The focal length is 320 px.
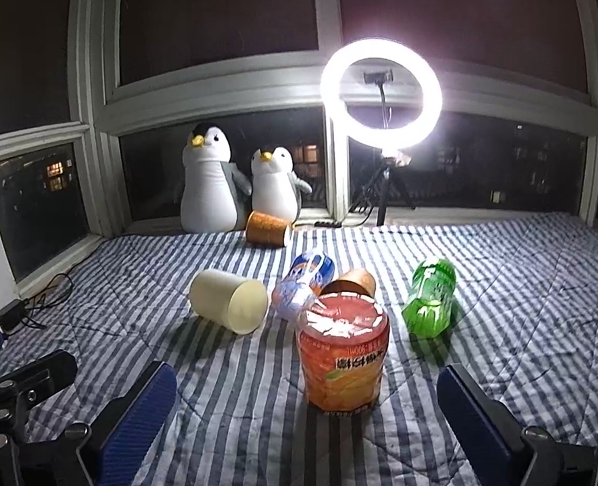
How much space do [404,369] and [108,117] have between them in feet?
3.240

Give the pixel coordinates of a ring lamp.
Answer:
(380, 92)

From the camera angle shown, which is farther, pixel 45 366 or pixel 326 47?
pixel 326 47

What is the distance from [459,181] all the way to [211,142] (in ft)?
2.271

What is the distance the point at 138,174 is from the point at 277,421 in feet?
2.969

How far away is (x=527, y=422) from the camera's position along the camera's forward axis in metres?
0.224

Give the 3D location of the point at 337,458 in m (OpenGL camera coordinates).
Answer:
(0.033, -0.186, -0.233)

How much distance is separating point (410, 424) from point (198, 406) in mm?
216

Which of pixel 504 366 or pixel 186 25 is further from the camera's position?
pixel 186 25

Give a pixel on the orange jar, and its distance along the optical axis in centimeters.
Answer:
(344, 352), 24.3 centimeters

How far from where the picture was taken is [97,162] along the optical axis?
2.763ft

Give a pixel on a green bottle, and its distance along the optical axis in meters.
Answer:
(430, 297), 0.368 meters

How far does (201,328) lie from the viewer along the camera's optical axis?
429 millimetres

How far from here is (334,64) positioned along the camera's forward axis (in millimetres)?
608

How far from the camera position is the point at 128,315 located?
1.530ft

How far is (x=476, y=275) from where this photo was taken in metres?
0.516

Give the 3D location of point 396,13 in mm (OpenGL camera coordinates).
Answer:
(252, 621, -672)

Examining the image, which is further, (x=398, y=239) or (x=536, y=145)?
(x=536, y=145)

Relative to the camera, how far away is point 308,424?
0.270 meters

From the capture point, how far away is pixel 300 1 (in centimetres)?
67.5
